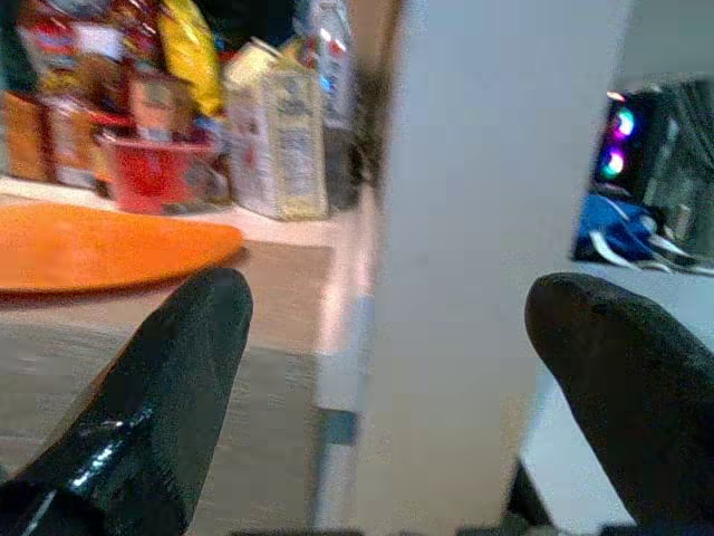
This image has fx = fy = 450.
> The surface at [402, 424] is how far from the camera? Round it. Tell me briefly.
Looks like 0.26 metres.
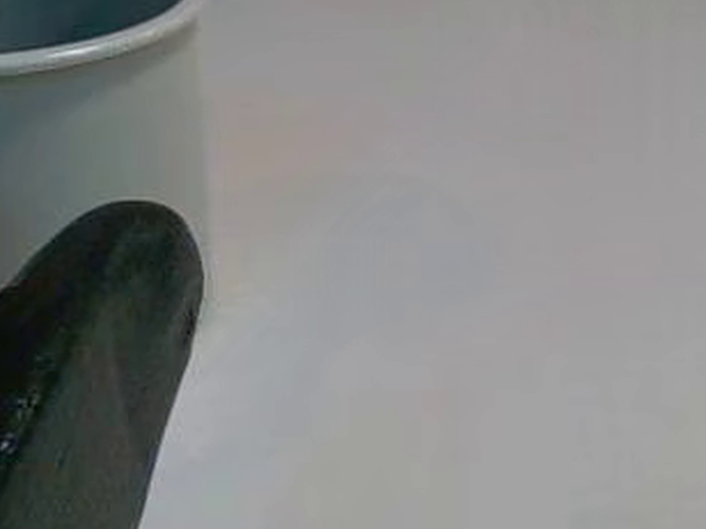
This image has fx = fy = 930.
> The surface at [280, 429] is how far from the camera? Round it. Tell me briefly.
Looks like 0.20 metres.
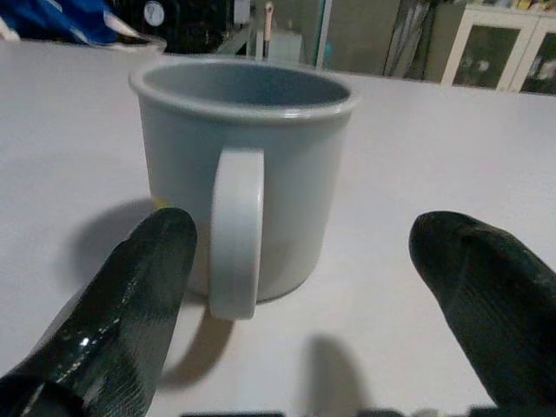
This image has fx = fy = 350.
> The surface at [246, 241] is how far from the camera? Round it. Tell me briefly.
Looks like 0.09 metres.
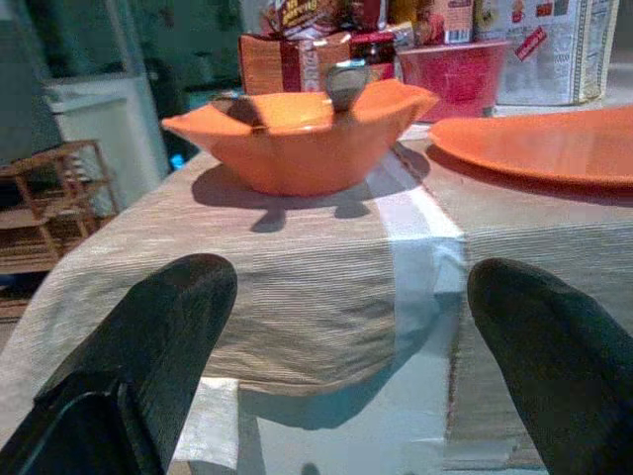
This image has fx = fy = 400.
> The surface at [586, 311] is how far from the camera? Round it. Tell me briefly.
Looks like 0.07 metres.
